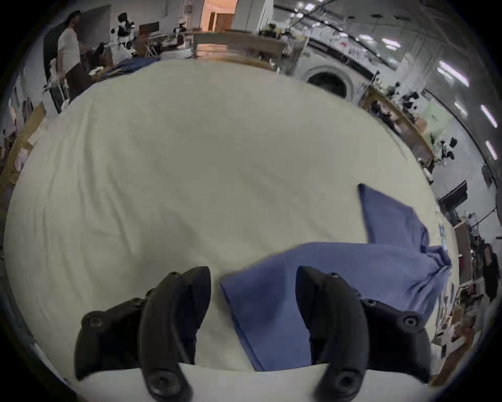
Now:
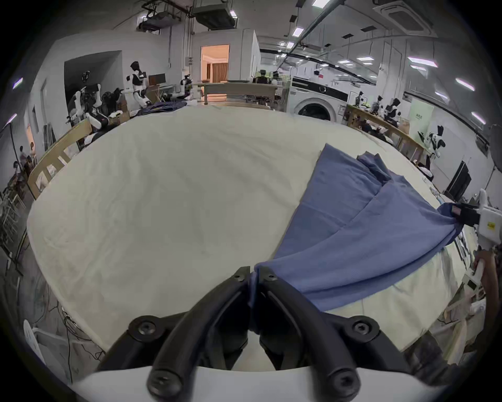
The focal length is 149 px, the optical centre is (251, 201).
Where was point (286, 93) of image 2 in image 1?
[298, 53]
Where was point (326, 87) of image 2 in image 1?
[349, 58]
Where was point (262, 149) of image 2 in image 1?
[225, 197]
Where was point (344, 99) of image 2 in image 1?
[368, 78]
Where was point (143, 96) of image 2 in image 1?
[128, 47]
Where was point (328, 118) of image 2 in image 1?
[343, 93]
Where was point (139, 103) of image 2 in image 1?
[124, 55]
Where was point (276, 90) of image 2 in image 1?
[285, 48]
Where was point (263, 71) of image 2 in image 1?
[272, 25]
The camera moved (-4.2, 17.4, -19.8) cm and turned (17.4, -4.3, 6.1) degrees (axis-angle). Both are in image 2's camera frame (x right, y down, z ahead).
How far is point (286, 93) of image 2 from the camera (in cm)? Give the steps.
Same point in image 1: (298, 53)
Lens distortion: too large to triangulate
Depth by eye ≈ 113.2 cm
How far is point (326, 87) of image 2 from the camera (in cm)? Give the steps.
Same point in image 1: (349, 58)
Lens distortion: too large to triangulate
Depth by eye ≈ 98.5 cm
